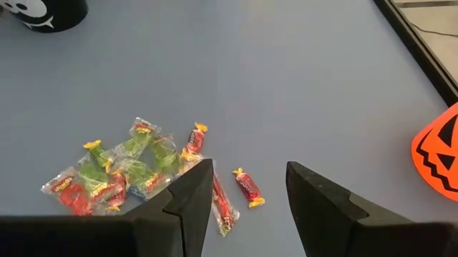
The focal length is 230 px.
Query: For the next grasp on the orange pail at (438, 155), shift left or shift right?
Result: My answer: right.
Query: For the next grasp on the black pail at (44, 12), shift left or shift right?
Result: My answer: left.
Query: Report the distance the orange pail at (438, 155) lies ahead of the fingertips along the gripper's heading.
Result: Roughly 15.9cm ahead of the tips.
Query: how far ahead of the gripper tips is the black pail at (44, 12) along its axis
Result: I'd say 29.7cm.
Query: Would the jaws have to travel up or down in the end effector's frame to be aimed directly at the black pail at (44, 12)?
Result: You'd move up.
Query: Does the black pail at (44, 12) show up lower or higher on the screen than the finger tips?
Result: The black pail at (44, 12) is higher in the photo.
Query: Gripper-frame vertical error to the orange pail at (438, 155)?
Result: The gripper should go 7.4cm down.
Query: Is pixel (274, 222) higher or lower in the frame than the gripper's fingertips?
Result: Pixel (274, 222) is lower in the frame.
